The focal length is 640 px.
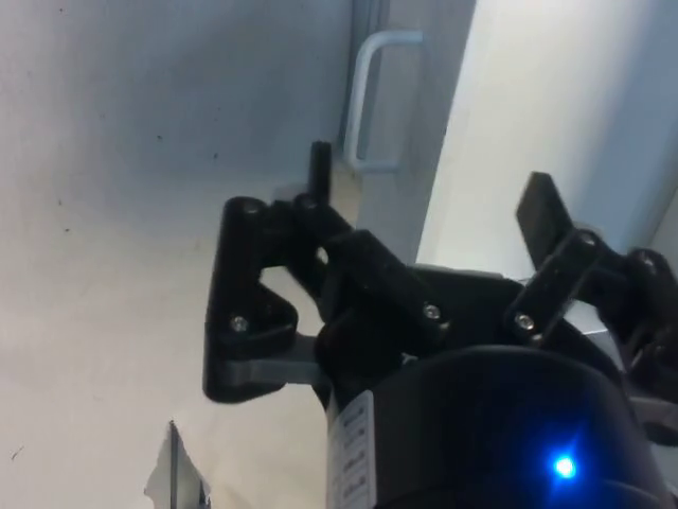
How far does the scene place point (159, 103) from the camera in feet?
1.57

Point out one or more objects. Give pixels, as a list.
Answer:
- handle (357,100)

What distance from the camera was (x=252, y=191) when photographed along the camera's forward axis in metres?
0.58

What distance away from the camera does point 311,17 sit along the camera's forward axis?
0.52 meters

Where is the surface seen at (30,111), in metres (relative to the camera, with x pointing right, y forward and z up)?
(-0.202, 0.422, 0.100)

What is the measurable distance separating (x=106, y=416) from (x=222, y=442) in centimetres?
18.9

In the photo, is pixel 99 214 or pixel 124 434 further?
pixel 124 434

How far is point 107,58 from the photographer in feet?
1.43

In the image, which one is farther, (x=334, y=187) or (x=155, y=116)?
(x=334, y=187)

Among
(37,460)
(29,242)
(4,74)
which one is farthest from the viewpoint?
(37,460)

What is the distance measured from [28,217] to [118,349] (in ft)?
0.55

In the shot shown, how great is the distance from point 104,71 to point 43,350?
237 mm

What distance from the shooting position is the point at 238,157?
0.55 meters

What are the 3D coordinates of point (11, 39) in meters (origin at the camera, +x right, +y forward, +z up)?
(-0.199, 0.391, 0.136)

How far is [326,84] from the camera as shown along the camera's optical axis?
1.874ft

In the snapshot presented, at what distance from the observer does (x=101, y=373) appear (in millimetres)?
589

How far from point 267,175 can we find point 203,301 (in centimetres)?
14.0

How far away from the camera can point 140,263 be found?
0.55m
